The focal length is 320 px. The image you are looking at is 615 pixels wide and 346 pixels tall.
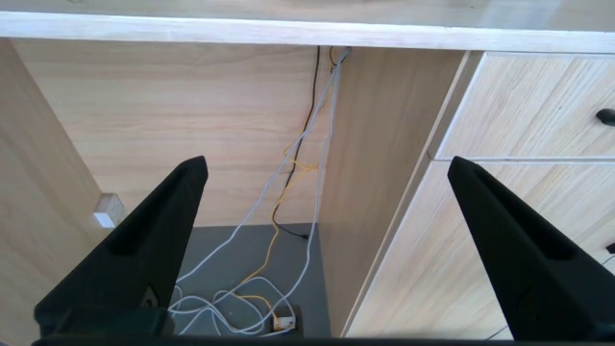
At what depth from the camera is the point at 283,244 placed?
117.3 cm

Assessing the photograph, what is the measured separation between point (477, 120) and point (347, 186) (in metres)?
0.414

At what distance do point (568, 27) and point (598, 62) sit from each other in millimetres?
65

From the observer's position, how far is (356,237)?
67.1 centimetres

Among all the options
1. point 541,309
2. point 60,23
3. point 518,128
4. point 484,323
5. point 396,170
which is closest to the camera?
point 541,309

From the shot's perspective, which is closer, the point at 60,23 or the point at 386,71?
the point at 60,23

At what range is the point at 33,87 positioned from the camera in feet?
2.480

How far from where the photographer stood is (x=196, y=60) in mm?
752

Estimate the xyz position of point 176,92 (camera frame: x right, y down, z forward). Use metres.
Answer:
(-0.334, -0.233, 0.810)

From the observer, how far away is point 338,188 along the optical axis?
0.843m

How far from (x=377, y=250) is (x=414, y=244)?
73 mm

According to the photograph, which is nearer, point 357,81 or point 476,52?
point 476,52

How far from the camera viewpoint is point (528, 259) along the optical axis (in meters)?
0.083

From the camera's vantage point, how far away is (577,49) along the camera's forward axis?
11.51 inches

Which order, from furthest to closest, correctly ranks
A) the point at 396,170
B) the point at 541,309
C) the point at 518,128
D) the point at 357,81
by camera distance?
the point at 357,81, the point at 396,170, the point at 518,128, the point at 541,309

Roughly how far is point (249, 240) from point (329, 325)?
15.90 inches

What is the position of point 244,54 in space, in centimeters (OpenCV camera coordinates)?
(-14.7, -30.6, 74.7)

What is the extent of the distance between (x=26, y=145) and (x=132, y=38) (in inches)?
27.90

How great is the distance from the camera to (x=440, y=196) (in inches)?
16.34

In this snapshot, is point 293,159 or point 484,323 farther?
point 293,159

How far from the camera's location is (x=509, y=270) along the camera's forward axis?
0.295 feet

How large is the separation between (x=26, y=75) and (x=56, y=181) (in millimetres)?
266

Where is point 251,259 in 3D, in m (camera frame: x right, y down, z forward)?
(-0.196, 0.274, 1.131)
